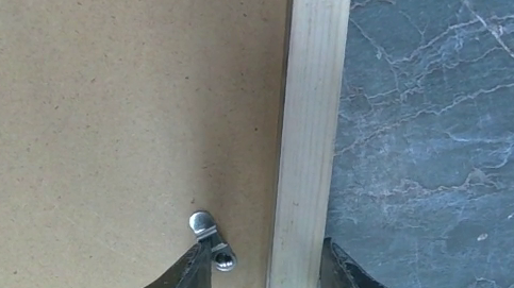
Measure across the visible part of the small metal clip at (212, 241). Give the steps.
Actual span ≈ 2.3 cm
Edge pixels: (196, 213), (229, 270)
Apparent span = √((229 − 196)² + (270 − 213)²) = 66 px
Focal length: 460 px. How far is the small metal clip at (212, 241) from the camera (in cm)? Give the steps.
Depth = focal length × actual span ÷ apparent span = 460 × 2.3 ÷ 66 = 16.0 cm
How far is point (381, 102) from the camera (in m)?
0.147
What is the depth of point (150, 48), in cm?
13.4
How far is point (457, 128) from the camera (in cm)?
15.0
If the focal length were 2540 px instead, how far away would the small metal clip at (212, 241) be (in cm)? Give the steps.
Depth = focal length × actual span ÷ apparent span = 2540 × 2.3 ÷ 66 = 88.5 cm
